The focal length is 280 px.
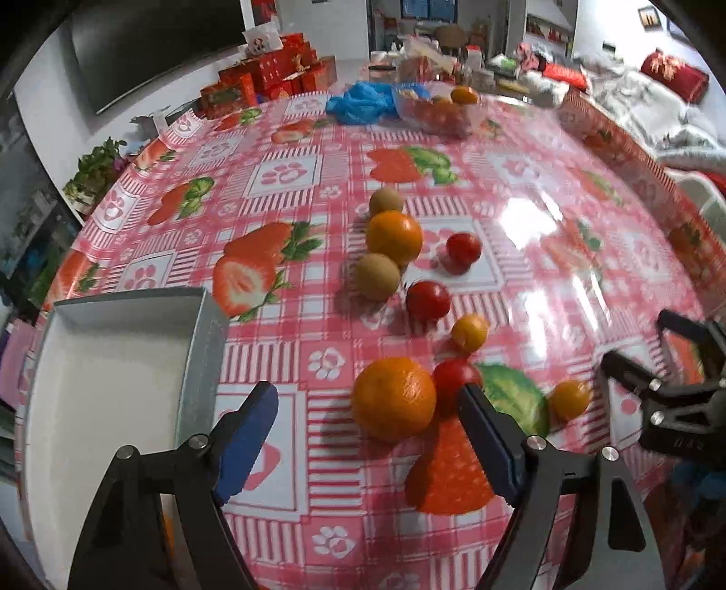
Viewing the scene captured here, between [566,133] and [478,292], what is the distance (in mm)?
464

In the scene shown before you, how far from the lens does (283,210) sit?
0.22 meters

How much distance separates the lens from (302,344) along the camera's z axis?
0.510ft

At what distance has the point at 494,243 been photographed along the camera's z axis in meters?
0.19

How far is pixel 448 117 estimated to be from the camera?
273mm

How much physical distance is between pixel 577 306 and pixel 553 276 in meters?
0.03

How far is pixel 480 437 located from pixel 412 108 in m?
0.35

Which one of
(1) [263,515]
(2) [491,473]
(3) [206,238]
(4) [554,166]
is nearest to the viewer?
(2) [491,473]

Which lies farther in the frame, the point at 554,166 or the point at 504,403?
the point at 554,166

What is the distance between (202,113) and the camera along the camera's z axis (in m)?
1.36

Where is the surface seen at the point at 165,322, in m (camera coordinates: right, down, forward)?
(-0.136, 0.008, 0.154)

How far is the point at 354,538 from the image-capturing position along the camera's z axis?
100mm

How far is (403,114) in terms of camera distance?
0.29 metres

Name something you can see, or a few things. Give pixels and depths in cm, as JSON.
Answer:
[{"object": "grey box", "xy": [135, 327], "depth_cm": 15.8}]

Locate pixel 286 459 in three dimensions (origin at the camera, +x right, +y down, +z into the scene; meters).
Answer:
(-0.040, 0.075, 0.122)

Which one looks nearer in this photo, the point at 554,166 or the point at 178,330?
the point at 178,330

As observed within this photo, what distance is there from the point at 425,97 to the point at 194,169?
340mm

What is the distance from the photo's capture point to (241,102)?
52.99 inches
